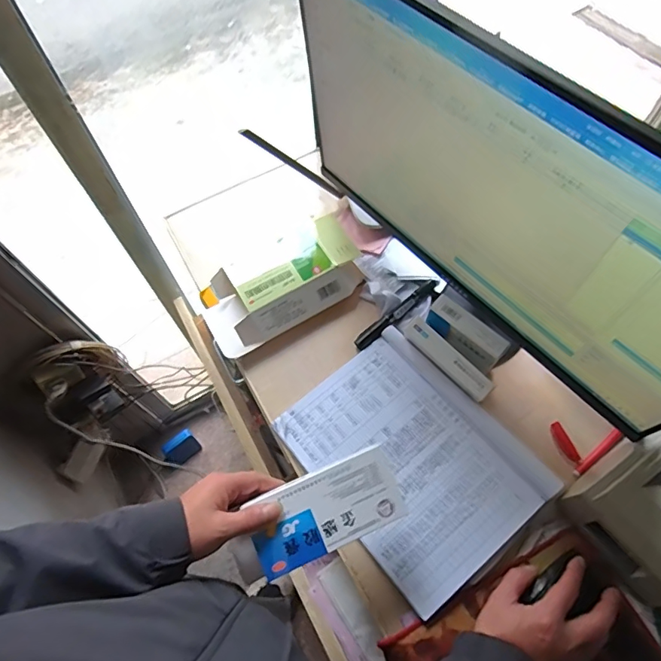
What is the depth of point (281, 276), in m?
0.668
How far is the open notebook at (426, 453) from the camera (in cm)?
59.8
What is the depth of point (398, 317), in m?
0.675
